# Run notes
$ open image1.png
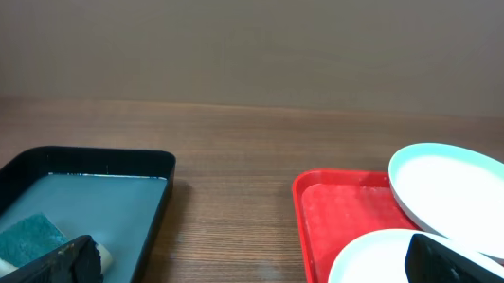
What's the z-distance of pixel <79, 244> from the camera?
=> 8.7 cm
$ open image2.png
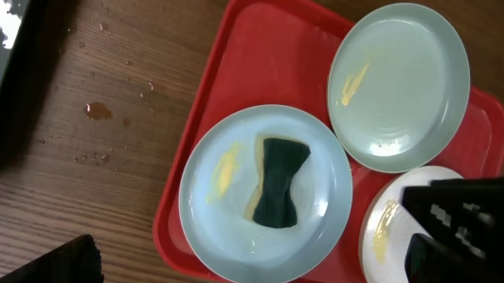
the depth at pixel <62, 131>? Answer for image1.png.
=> 49.2 cm
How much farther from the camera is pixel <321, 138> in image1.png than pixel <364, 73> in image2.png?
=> 16.7 cm
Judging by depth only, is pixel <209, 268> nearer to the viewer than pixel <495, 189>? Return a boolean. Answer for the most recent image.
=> false
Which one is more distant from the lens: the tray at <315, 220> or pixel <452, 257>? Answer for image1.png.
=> the tray at <315, 220>
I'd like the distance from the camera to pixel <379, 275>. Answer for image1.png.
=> 28.1 cm
